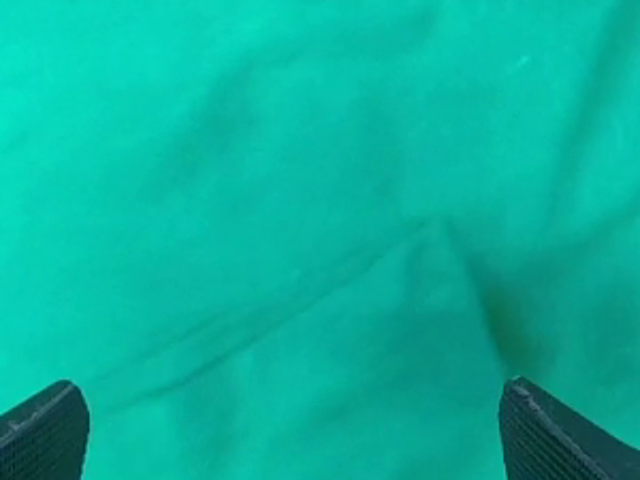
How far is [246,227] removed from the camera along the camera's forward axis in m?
0.233

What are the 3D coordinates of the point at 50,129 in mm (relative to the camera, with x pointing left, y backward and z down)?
(77, -241, -32)

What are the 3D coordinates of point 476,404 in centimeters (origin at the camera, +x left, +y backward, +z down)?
(-4.3, -22.5, 4.5)

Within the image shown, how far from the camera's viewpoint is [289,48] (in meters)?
0.226

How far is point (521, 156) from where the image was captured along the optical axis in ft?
0.713

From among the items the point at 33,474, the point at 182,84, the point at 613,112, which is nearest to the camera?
the point at 33,474

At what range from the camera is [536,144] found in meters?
0.216

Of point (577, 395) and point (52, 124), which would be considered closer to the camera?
point (577, 395)

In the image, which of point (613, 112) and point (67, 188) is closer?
point (613, 112)

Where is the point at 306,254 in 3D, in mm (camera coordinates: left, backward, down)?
(4, -231, 4)

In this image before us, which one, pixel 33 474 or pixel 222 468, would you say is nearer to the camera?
pixel 33 474

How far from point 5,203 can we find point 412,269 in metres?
0.120

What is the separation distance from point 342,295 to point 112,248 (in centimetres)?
6.8

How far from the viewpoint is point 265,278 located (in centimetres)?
23.4

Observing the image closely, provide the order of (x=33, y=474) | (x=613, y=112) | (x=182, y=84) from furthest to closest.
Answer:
(x=182, y=84), (x=613, y=112), (x=33, y=474)

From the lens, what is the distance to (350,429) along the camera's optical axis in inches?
9.16

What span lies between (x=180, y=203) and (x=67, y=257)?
38 mm

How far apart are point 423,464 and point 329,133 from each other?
0.094m

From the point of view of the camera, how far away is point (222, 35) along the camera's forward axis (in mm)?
229

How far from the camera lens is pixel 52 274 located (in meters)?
0.246

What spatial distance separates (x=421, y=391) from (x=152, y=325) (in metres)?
0.079

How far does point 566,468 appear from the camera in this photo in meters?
0.108

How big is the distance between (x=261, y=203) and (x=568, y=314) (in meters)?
0.088
